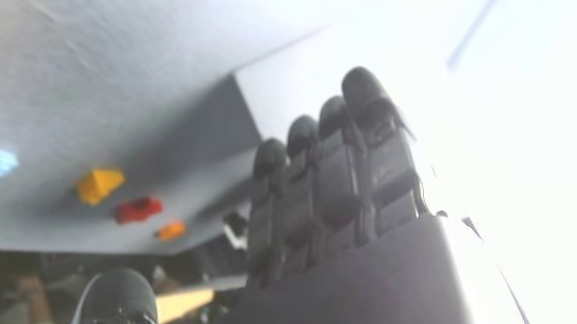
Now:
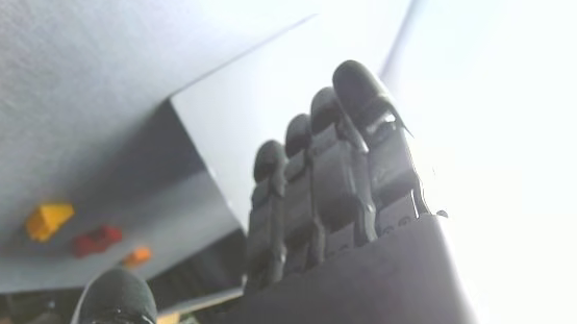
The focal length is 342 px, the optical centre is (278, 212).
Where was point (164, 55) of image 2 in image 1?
[237, 26]
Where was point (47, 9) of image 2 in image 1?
out of view
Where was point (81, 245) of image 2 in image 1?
[125, 213]
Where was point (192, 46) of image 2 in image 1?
[266, 18]
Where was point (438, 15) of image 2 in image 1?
[522, 7]
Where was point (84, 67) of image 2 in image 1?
[160, 31]
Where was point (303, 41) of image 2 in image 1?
[379, 22]
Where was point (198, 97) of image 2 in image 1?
[263, 73]
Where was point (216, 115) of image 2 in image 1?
[280, 93]
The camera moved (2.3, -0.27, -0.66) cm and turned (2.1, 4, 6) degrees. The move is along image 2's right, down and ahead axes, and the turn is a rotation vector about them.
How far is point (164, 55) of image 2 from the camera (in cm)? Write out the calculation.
In image 1: (237, 26)
Lens distortion: small
Corrected for the turn = (237, 26) rotated by (-2.1, -4, -6) degrees = (195, 46)
Disparity in x = 195 - 164 = 31 px
Pixels from centre = 195 - 278 = -83 px
Depth = (focal length * move right - pixels from centre * move ahead) / disparity = (342 * 2.3 - (-83) * (-0.66)) / 31 = (786.6 - 54.78) / 31 = 731.82 / 31 = 23.6 cm
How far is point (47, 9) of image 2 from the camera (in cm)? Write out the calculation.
In image 1: out of view, so can't triangulate
Depth by eye ~ 16.6 cm
